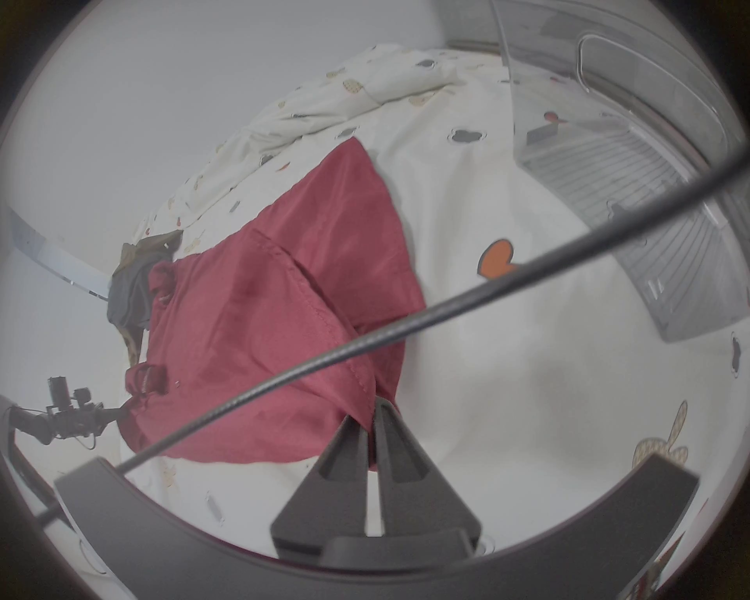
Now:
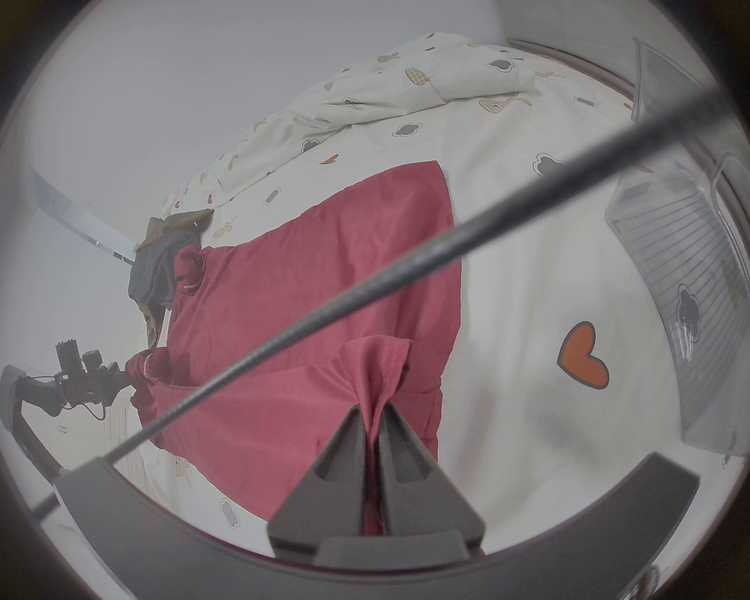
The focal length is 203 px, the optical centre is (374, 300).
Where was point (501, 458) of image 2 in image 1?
[441, 375]
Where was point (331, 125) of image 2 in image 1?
[284, 139]
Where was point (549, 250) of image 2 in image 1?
[459, 194]
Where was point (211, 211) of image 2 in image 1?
[180, 232]
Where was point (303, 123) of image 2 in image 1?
[258, 139]
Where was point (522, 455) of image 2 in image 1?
[462, 369]
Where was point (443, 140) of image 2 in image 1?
[375, 134]
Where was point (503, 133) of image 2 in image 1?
[425, 119]
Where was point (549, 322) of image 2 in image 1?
[464, 246]
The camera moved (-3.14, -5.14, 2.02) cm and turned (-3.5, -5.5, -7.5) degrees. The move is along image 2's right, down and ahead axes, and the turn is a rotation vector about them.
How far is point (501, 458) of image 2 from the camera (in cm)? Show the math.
In image 1: (441, 375)
Lens distortion: too large to triangulate
Depth by eye ≈ 8.9 cm
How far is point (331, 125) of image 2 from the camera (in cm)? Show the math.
In image 1: (284, 139)
Lens distortion: too large to triangulate
Depth by eye ≈ 34.0 cm
